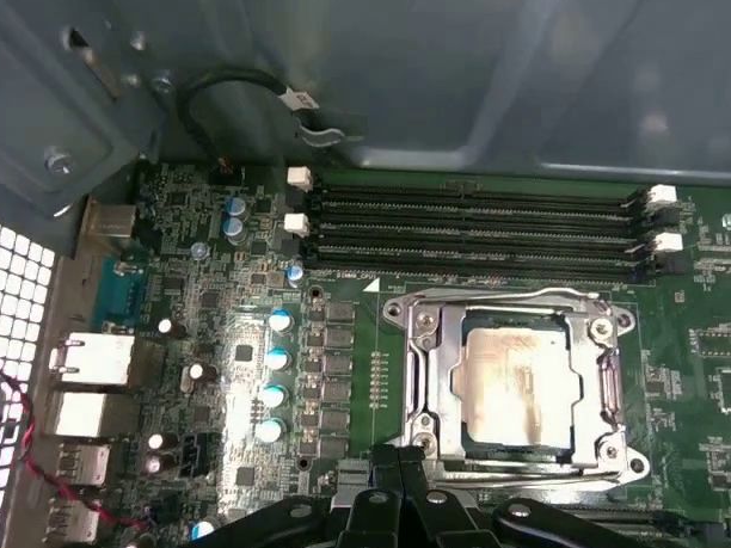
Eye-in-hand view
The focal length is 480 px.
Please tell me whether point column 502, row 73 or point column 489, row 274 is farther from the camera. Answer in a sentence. The more distant is point column 489, row 274.
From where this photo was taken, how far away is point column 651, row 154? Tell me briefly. Depth: 19.2 cm.
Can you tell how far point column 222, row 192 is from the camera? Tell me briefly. Approximately 20.6 cm.
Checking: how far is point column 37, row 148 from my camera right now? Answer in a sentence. The depth is 12.8 cm.
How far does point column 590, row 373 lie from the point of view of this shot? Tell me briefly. 18.0 cm or so.
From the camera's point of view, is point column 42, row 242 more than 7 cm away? Yes
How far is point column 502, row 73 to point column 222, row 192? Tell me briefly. Roughly 12.2 cm.
